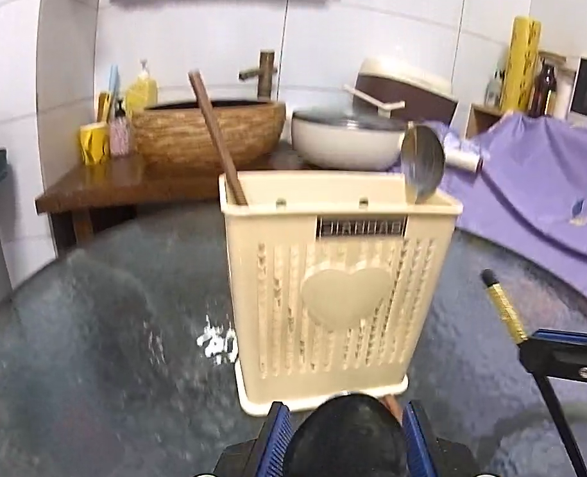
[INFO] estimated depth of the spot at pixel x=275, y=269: 8.5 inches.
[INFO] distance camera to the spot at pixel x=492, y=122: 47.7 inches.
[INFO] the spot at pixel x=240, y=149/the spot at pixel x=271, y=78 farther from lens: The spot at pixel x=271, y=78.
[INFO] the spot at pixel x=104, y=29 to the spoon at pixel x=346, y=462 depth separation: 36.2 inches.
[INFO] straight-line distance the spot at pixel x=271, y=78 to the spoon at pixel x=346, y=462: 45.4 inches.
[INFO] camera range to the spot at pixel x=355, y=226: 8.5 inches.
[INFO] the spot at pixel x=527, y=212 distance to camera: 30.5 inches.
